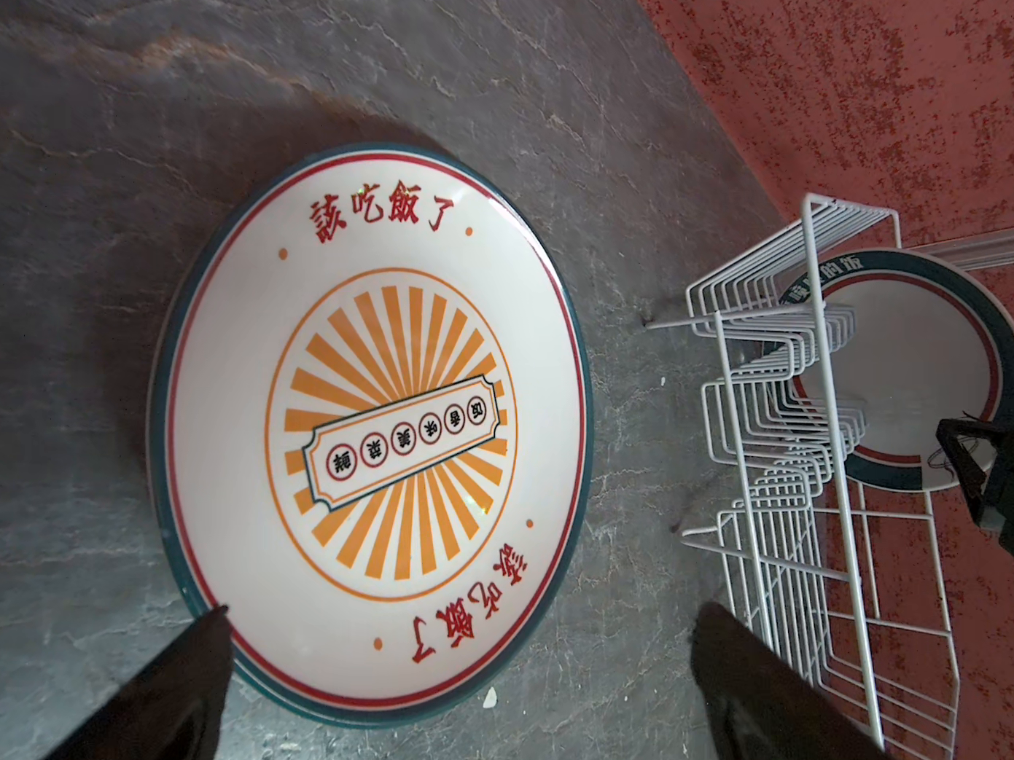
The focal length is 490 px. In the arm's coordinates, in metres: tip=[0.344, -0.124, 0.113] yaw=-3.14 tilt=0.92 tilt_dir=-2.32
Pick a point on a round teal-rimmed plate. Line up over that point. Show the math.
Round teal-rimmed plate: pixel (368, 409)
Spot straight below the gripper: (268, 554)
Error right in the image: about 0.037 m
Error up in the image: about 0.046 m
Image right, in the arm's axes = (cos(yaw), sin(yaw)) = (cos(-3.14), sin(-3.14)) = (-1.000, -0.002)
Image up, in the arm's axes = (-sin(yaw), cos(yaw)) = (0.002, -1.000)
Move = error right * image right + error up * image up = 0.037 * (-1.000, -0.002) + 0.046 * (0.002, -1.000) = (-0.037, -0.046) m
Target = tip + move = (0.344, -0.124) + (-0.037, -0.046) = (0.307, -0.170) m
Length of the move = sqrt((-0.037)^2 + (-0.046)^2) = 0.059 m
Lined up before moving (within 0.02 m)? 0.059 >= 0.02, so no
